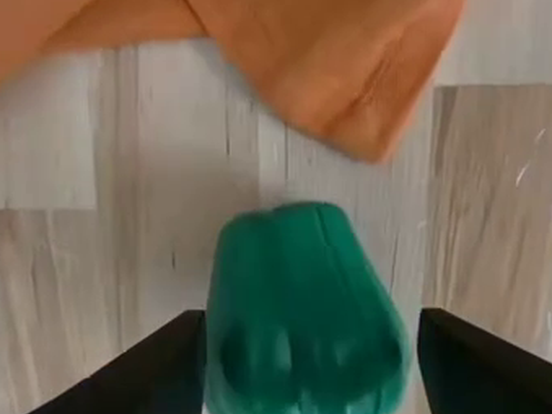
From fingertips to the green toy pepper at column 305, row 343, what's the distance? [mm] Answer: 8 millimeters
